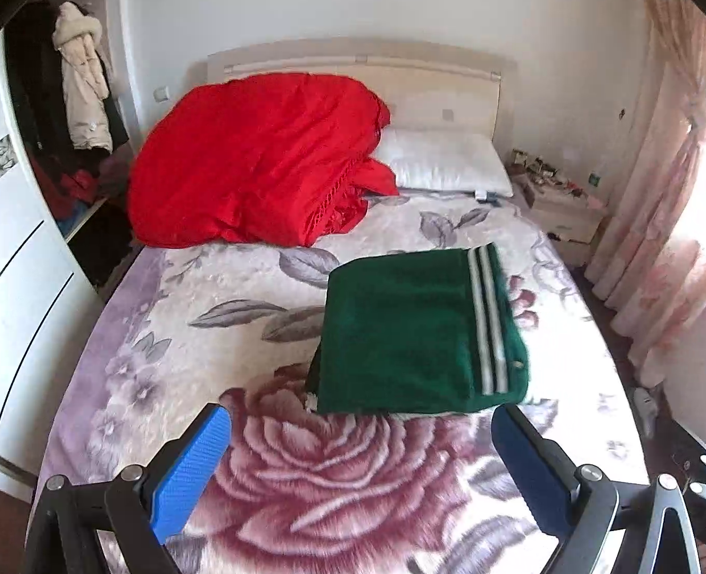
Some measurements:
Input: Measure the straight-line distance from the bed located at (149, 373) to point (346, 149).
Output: 801 mm
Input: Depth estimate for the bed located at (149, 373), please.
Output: 545 mm
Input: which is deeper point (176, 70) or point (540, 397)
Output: point (176, 70)
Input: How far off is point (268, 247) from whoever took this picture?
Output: 825 mm
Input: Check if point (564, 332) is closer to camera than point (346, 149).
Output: yes
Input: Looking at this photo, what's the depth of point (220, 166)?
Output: 817 mm
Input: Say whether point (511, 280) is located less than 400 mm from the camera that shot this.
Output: no
